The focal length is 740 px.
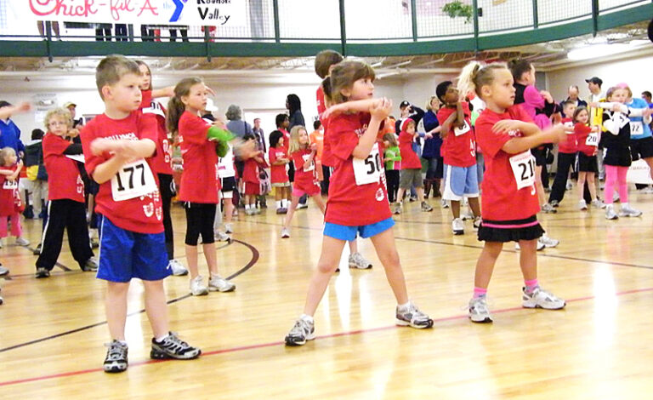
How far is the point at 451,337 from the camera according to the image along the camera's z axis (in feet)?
12.6

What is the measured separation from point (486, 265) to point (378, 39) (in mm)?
13175

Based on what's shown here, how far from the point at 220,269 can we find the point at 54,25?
9.75 m

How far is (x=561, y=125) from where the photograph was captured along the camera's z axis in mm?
4078

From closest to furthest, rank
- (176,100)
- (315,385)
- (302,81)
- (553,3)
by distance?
1. (315,385)
2. (176,100)
3. (553,3)
4. (302,81)

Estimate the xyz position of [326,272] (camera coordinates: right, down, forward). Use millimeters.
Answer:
(2, 391, 3951)

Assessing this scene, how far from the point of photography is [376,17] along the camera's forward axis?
1802 cm

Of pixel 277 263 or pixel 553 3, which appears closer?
pixel 277 263

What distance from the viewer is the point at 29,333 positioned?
14.8ft

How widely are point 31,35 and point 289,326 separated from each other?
1196 cm

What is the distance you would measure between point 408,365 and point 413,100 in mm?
17376

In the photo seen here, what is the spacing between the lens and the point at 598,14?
48.7ft

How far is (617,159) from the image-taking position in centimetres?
897

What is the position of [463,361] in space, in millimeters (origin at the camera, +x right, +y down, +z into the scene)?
(634, 744, 3396)

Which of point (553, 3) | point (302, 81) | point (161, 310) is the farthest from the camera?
point (302, 81)

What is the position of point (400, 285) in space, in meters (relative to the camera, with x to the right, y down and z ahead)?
(0.42, 0.48, 4.13)

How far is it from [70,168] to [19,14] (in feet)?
25.2

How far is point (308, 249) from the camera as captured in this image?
7992mm

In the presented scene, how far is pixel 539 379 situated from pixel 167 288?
11.9 ft

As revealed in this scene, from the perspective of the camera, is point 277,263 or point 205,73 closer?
point 277,263

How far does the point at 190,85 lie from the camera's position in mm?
5363

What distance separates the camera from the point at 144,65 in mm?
5227

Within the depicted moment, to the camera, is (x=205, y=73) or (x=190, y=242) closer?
(x=190, y=242)
